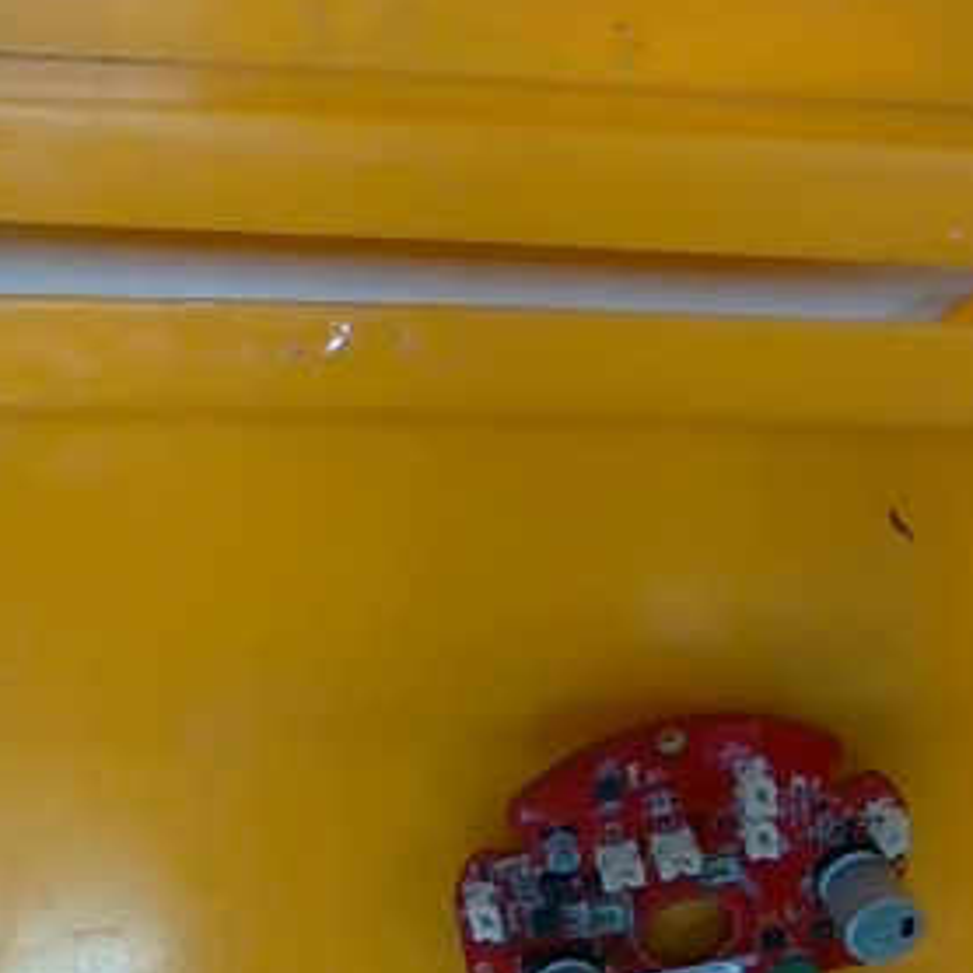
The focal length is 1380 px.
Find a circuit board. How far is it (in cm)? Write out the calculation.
Position in the image: (680, 869)
Endpoints: (459, 931), (908, 841)
Span in pixels = sqrt((908 - 459)**2 + (931 - 841)**2) = 458 px
Physical span ~ 9.0 cm
Distance from the camera = focal length * physical span / span in pixels = 1380 * 9.0 / 458 = 27.1 cm
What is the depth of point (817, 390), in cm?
18.6
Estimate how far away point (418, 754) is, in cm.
27.0
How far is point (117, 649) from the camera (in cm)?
25.8
